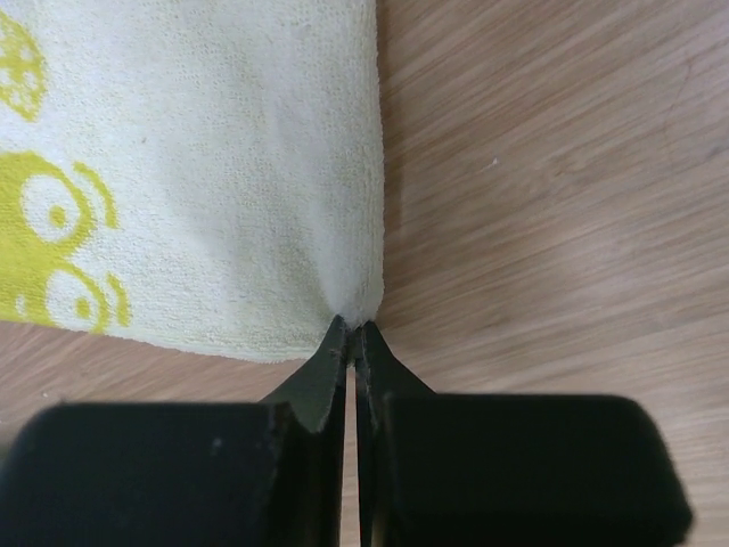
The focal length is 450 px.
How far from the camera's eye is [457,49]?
0.107 m

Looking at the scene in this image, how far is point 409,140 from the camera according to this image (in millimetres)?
120

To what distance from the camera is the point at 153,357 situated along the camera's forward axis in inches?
7.76

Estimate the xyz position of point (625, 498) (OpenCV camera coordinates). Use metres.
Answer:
(0.018, 0.015, 0.030)

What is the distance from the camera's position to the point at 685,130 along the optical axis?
9.9cm

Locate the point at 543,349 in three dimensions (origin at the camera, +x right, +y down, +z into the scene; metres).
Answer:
(0.054, 0.022, 0.135)

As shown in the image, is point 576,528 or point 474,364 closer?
point 576,528

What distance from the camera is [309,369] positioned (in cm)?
10.0

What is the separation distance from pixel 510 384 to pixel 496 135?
79mm

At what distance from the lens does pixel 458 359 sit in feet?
0.481

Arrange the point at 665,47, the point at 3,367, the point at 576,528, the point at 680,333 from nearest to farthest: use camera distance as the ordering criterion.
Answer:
the point at 576,528, the point at 665,47, the point at 680,333, the point at 3,367

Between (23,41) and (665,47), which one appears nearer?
(665,47)

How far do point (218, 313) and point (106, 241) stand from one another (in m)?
0.045

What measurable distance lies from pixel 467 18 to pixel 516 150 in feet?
0.108

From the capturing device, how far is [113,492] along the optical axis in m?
0.029

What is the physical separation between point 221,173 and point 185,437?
0.365ft

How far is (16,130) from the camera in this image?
0.141 m
